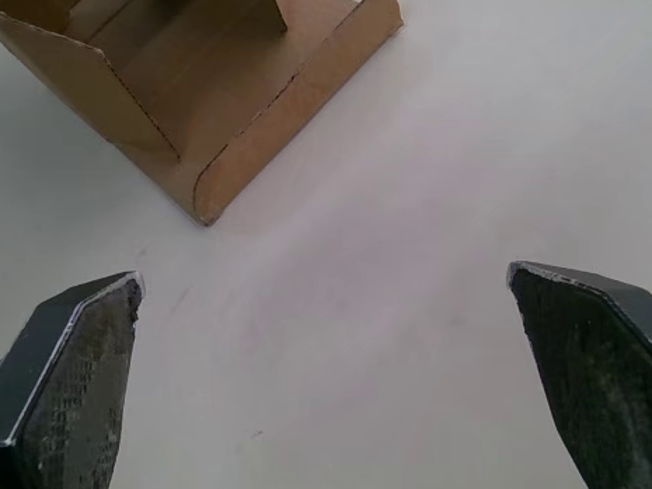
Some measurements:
Compared with the spot at pixel 624,450, the spot at pixel 246,79 is farther from the lens by 131 mm.
The box at 170,58 lies at roughly 223 mm from the camera.
The distance between the lens and the spot at pixel 82,320 is 71 mm.
distance from the box at 170,58 to the spot at pixel 244,128 is roughly 68 mm
Checking the spot at pixel 181,58 against the spot at pixel 254,436, the one with less depth is the spot at pixel 254,436.
From the viewpoint of this photo, the spot at pixel 244,128 is 181 mm away.
Looking through the camera, the spot at pixel 310,286 is about 168 mm away.
